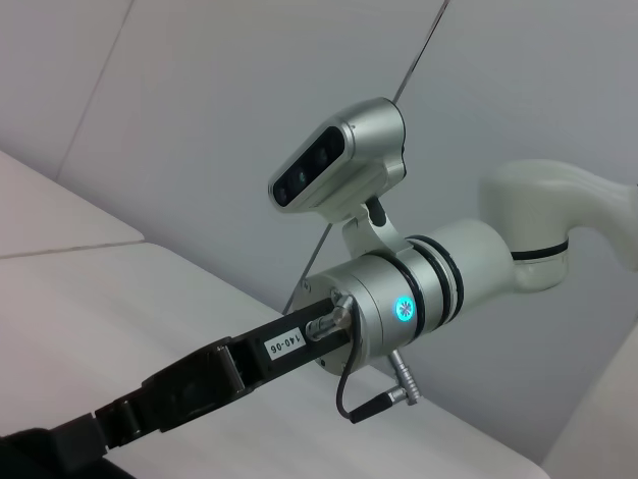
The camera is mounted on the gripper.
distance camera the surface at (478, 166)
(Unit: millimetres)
Around 782 millimetres.
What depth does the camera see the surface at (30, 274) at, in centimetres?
Maybe 56.3 centimetres.
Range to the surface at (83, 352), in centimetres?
Close to 47.9 centimetres.
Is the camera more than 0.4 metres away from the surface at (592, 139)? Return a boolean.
True
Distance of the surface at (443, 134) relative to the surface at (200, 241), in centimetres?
Around 35.9 centimetres.
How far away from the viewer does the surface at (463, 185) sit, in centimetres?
It's roughly 79.0 centimetres from the lens.
